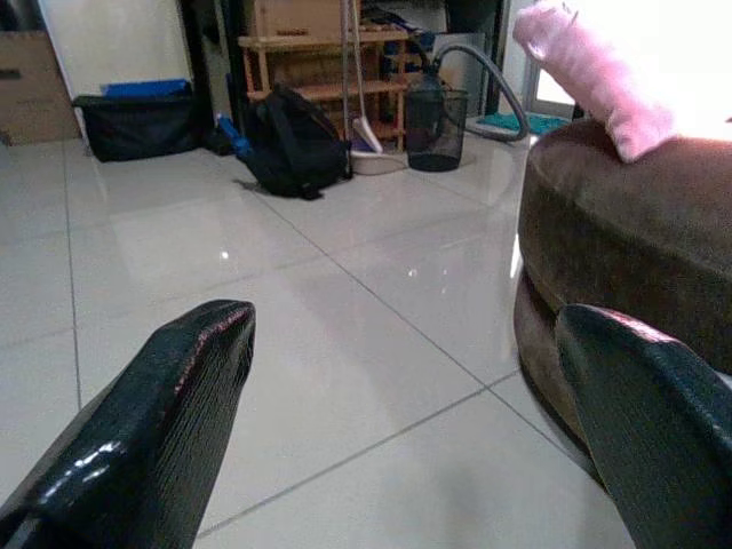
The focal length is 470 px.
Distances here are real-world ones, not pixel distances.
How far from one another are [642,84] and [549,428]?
47.4 cm

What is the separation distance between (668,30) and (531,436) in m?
0.532

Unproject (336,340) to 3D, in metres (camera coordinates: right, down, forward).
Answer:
(-0.062, 0.127, 0.889)

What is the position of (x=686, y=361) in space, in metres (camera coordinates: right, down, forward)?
(0.048, 0.013, 0.070)

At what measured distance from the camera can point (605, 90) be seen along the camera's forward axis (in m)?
0.487

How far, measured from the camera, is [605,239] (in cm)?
46.8

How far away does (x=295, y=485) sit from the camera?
2.049 ft

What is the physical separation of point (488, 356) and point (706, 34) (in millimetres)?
548

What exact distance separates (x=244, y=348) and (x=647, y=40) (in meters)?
0.552

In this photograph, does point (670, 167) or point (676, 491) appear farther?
point (670, 167)

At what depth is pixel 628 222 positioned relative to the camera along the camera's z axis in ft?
1.453

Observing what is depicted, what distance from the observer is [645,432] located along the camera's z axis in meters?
0.073

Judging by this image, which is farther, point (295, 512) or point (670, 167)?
point (295, 512)

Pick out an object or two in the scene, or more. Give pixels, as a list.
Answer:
- dark bin (434,114)

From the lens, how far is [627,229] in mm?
443

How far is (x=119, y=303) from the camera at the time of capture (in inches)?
40.52

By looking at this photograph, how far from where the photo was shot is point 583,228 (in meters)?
0.500

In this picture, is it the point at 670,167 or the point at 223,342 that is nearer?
the point at 223,342
